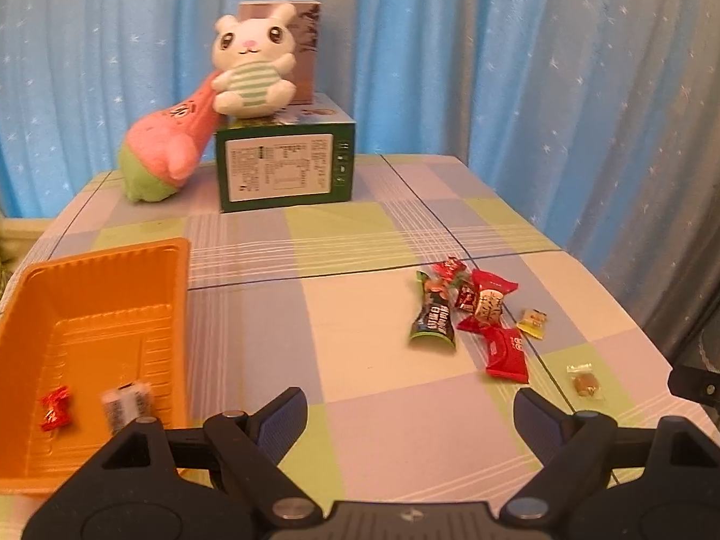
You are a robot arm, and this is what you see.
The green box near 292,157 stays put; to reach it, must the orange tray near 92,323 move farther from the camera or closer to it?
Farther.
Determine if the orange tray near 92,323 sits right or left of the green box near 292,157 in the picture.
Left.
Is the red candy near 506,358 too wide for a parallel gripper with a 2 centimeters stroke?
Yes.
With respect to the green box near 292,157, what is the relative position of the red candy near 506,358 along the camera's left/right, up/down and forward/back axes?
Right 26 centimeters; down 26 centimeters; back 16 centimeters.
